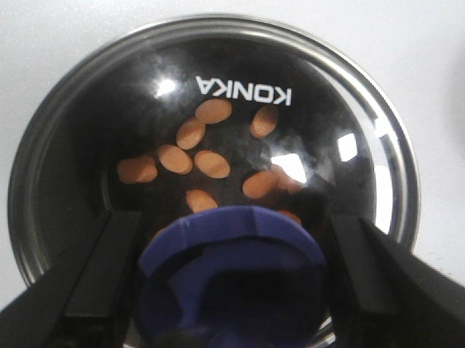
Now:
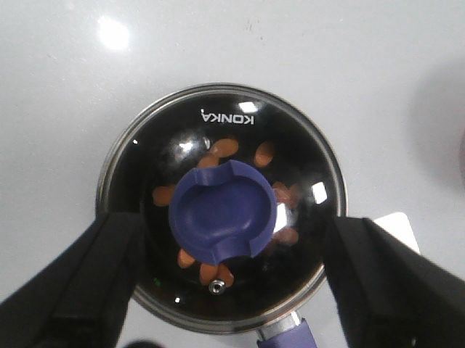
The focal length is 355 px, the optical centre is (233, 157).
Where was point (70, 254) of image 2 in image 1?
on the gripper
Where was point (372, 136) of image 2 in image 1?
[400, 104]
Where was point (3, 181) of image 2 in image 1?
out of view
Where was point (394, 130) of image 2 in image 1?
[428, 97]
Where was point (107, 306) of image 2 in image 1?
on the gripper
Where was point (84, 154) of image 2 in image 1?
[26, 108]
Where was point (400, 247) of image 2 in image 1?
on the gripper
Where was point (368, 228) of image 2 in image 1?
on the gripper
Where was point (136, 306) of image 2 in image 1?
hidden
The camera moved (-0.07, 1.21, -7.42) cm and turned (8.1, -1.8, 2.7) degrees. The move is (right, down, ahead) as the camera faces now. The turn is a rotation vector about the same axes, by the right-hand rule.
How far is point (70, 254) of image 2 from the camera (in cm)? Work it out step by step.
Same point in image 1: it moves with the camera, so can't triangulate
Depth by eye ≈ 8.7 cm
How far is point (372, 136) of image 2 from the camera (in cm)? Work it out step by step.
Same point in image 1: (400, 104)
Lens distortion: small
Without the rotation = (400, 104) rotated by (-8.1, 1.8, -2.7) degrees = (410, 146)
Shift in x = 410 - 372 = 38 px
Pixels from centre = 410 - 233 = 177 px
Depth = (focal length · move right - pixels from centre · move ahead) / shift = (355 · (-0.07) - 177 · (-7.42)) / 38 = (-24.85 - (-1313.34)) / 38 = 1288.49 / 38 = 33.9 cm
